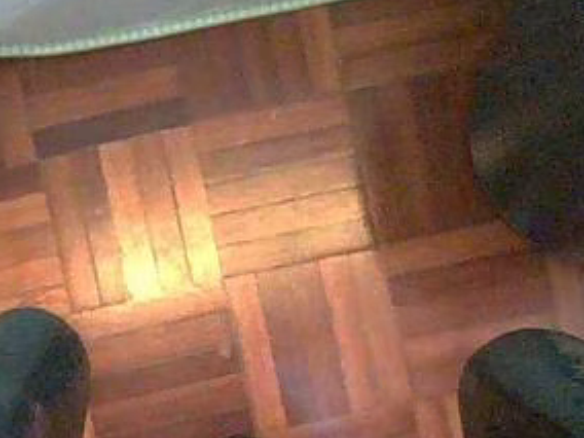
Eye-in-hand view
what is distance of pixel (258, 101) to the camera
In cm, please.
66.8cm
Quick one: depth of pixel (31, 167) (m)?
0.654m
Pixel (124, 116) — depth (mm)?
662mm
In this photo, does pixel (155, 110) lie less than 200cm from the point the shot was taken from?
yes
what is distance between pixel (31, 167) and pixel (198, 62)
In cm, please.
15.5cm
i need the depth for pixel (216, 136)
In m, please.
0.664m
